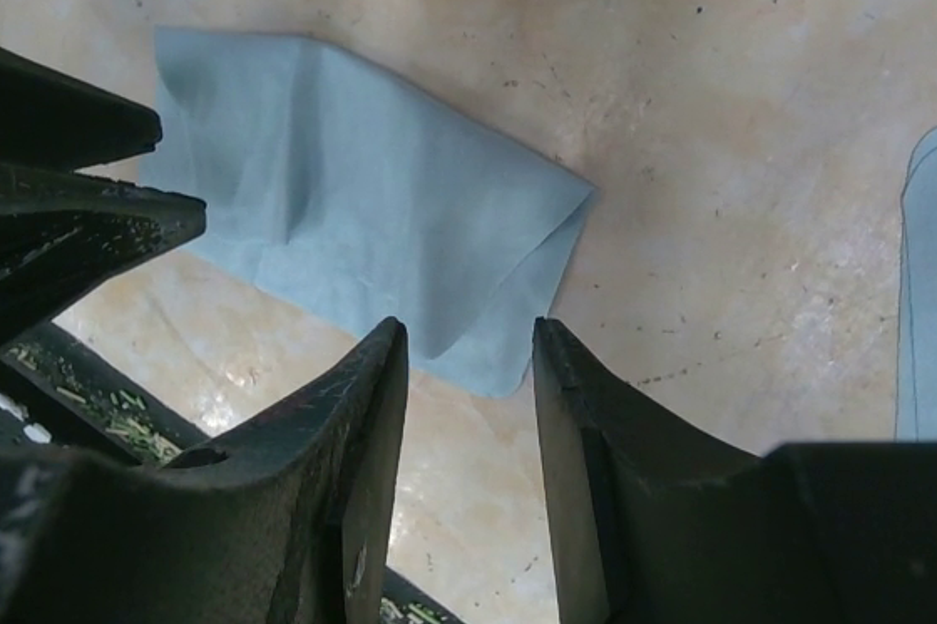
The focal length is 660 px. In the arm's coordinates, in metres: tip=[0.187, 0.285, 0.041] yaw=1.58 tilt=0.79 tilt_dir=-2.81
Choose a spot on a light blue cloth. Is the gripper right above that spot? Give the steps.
Light blue cloth: pixel (365, 203)
Where the gripper would land: (509, 301)
Gap right in the picture ≈ -0.043 m
Gap up in the picture ≈ 0.025 m
Picture right, in the arm's axes = (cos(yaw), sin(yaw)) = (cos(1.58), sin(1.58)) = (-0.009, 1.000)
Picture up, in the arm's axes = (-sin(yaw), cos(yaw)) = (-1.000, -0.009)
Move = gap right * picture right + gap up * picture up = -0.043 * (-0.009, 1.000) + 0.025 * (-1.000, -0.009) = (-0.025, -0.043) m
Goal = tip + move = (0.187, 0.285) + (-0.025, -0.043) = (0.162, 0.242) m
Distance to move = sqrt((-0.025)^2 + (-0.043)^2) = 0.050 m
Lined up (within 0.02 m)? 0.050 >= 0.02, so no
